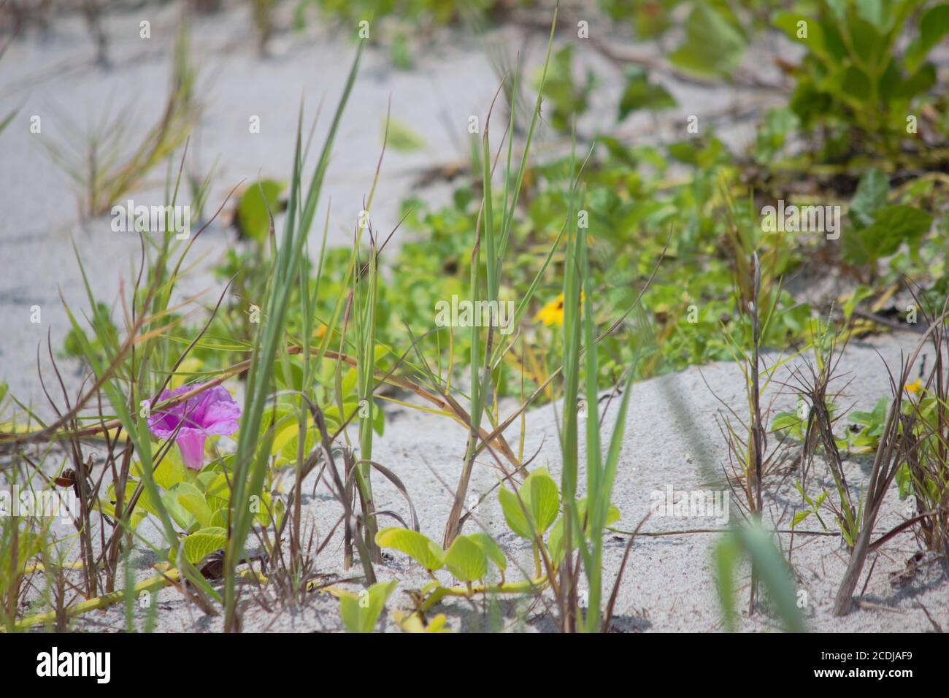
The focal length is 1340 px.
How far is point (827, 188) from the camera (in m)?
1.55
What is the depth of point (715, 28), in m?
1.71
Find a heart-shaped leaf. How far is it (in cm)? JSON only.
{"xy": [412, 546], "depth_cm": 87.2}
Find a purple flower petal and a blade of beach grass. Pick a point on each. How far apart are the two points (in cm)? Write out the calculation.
Purple flower petal: at (196, 420), depth ≈ 97.9 cm
Blade of beach grass: at (266, 356), depth ≈ 78.0 cm
Difference across the image ≈ 9.5 cm
Depth difference = 97.9 - 78.0 = 19.9 cm
Total distance = √(difference across the image² + depth difference²) = √(9.5² + 19.9²) = 22.1 cm
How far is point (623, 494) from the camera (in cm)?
100.3
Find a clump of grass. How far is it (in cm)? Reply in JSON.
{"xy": [114, 148], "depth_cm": 168.5}
